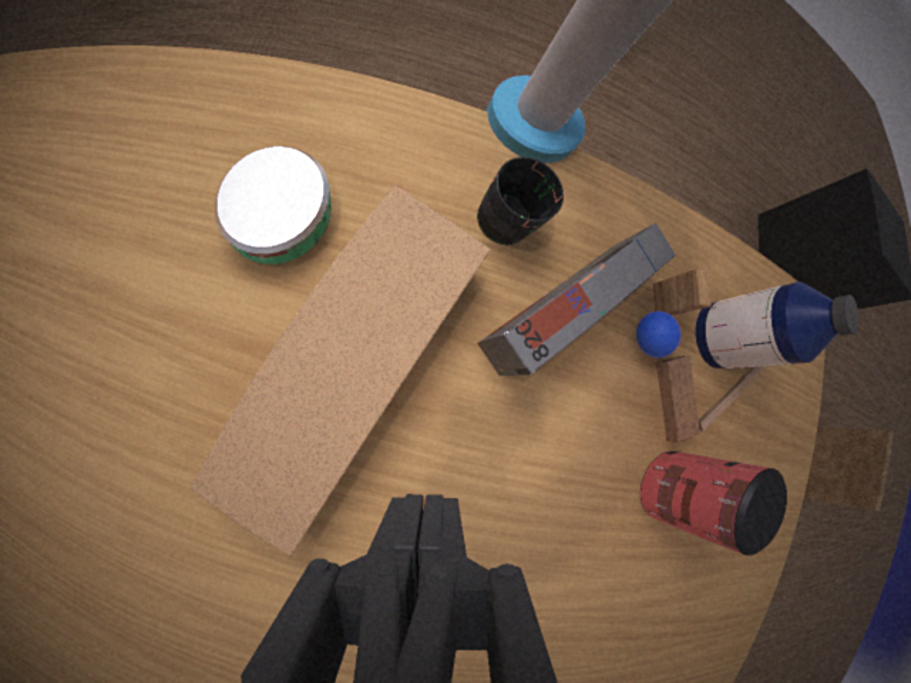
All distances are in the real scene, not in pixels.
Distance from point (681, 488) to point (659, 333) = 12.6 centimeters
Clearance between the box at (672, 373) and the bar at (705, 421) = 1.2 centimeters
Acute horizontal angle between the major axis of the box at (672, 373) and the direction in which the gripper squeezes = 79°
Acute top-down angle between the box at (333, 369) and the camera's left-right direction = 57°
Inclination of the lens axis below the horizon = 77°
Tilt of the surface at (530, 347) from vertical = 90°
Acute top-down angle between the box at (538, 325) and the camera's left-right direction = 35°
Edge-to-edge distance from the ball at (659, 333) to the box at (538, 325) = 3.3 centimeters
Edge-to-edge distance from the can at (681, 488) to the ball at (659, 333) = 8.7 centimeters
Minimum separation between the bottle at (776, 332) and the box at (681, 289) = 4.0 centimeters
